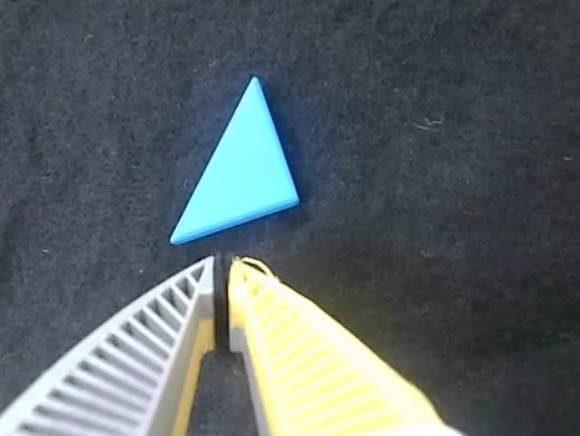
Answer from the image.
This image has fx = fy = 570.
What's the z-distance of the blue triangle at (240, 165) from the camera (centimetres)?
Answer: About 14 cm from the camera.
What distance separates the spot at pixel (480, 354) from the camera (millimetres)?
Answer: Depth: 136 mm.
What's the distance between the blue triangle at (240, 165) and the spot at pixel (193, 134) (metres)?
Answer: Roughly 0.02 m.
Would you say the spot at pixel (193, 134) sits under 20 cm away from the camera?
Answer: yes
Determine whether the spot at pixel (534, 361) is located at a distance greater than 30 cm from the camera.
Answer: no
